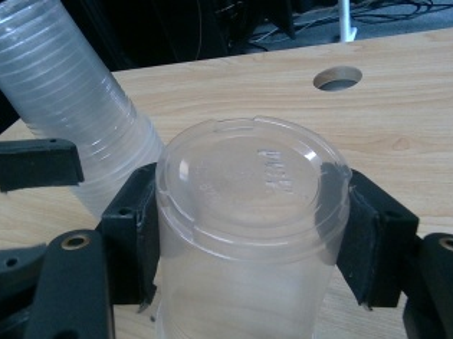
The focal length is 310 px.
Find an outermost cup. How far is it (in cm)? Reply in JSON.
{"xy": [253, 175], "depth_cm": 8.9}
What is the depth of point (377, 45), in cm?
36.2
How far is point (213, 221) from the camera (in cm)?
7.9
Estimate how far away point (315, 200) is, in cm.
8.3
